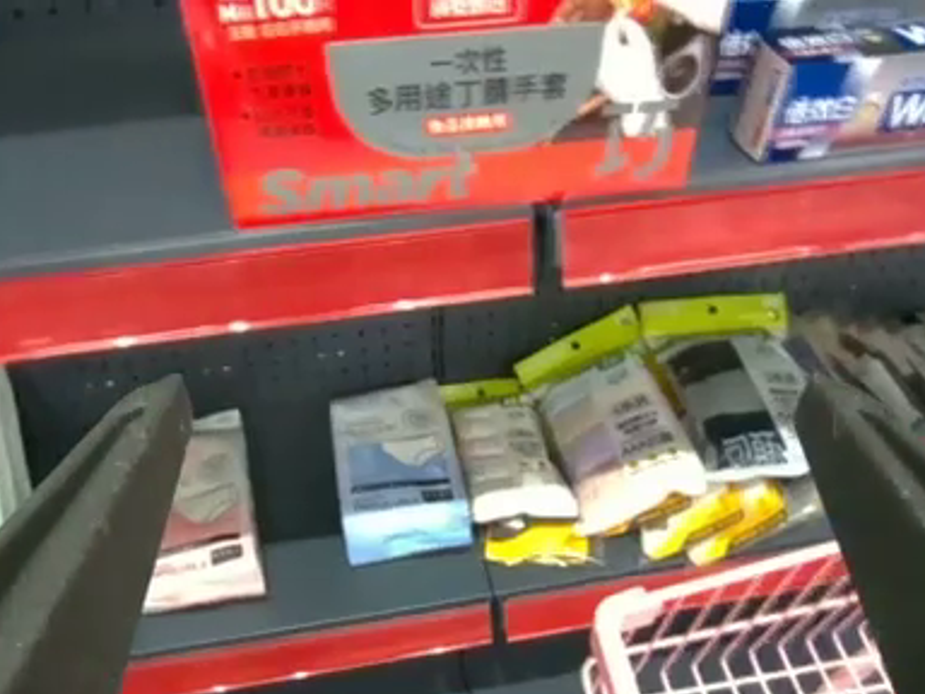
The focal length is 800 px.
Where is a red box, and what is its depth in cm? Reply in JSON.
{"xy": [413, 104], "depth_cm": 35.2}
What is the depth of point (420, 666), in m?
1.076
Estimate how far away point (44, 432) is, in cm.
82.1
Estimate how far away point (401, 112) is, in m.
0.354
